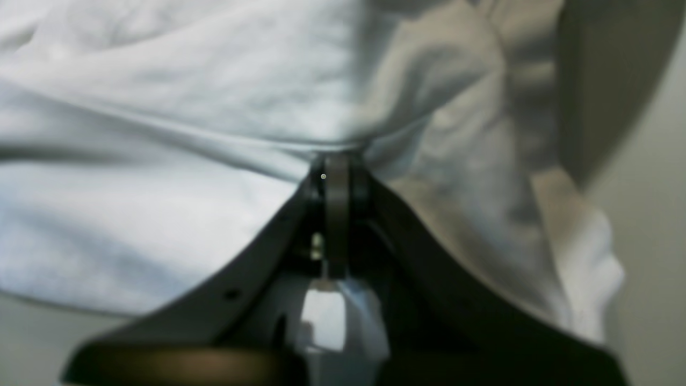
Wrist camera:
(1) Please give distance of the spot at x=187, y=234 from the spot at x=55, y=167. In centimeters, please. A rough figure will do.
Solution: Somewhere around 7 centimeters.
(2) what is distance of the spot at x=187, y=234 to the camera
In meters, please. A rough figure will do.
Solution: Its depth is about 0.13 meters.
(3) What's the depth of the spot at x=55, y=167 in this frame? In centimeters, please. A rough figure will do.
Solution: Looks like 13 centimeters.
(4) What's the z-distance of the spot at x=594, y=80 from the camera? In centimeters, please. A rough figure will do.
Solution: 10 centimeters or so.
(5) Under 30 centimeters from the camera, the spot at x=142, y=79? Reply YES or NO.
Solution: YES.
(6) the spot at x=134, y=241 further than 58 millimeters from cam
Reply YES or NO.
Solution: YES.
